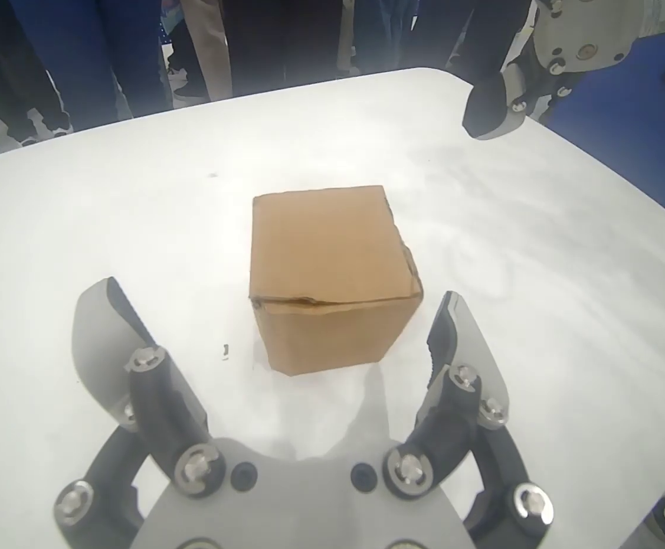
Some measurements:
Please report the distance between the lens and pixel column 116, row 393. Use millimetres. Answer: Maybe 68 millimetres.
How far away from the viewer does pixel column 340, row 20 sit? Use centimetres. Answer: It's about 89.8 centimetres away.
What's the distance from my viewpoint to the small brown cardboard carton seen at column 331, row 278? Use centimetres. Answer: Maybe 13.2 centimetres.
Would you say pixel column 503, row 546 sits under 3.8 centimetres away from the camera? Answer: Nope.
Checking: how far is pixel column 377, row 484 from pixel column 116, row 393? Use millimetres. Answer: Approximately 69 millimetres.
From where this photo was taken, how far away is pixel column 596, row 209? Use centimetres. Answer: 31.9 centimetres, roughly.
